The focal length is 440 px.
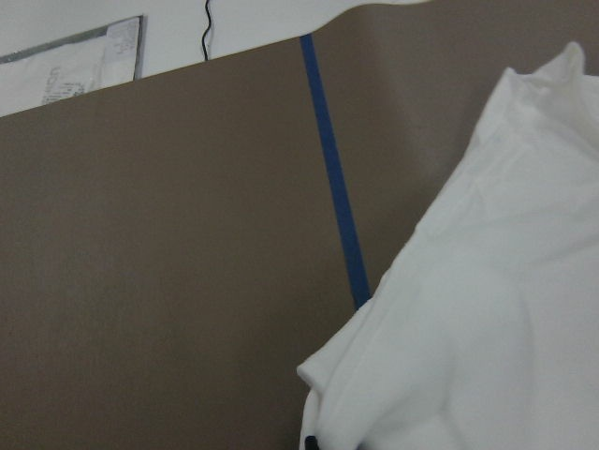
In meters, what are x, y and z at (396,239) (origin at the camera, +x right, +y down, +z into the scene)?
(0.056, 0.007, 0.254)

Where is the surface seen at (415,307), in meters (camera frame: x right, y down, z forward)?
(0.056, 0.038, 0.211)

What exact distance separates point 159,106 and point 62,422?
24.4 centimetres

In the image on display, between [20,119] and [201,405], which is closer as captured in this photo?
[201,405]

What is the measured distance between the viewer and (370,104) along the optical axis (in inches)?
12.36

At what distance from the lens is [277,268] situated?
0.858 feet

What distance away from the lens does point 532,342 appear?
207mm

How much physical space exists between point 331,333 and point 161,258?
0.125 meters

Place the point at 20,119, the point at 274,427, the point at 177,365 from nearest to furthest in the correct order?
the point at 274,427, the point at 177,365, the point at 20,119

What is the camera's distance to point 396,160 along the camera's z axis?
0.284 meters

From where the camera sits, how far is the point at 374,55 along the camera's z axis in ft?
1.108

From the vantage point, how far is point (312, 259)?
260mm

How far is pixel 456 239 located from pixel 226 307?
13.5 centimetres

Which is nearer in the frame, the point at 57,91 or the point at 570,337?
the point at 570,337

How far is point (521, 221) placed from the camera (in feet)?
0.765

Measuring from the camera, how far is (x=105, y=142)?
0.357 meters

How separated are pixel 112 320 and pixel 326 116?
0.198m

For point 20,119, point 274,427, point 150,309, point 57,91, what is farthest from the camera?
point 57,91

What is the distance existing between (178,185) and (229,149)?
0.150ft

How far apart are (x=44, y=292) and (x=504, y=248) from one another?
0.941 feet

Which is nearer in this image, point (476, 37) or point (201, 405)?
point (201, 405)

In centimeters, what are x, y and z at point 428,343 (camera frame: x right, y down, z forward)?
(6.0, 5.4, 20.3)

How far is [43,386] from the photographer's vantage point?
0.255 metres
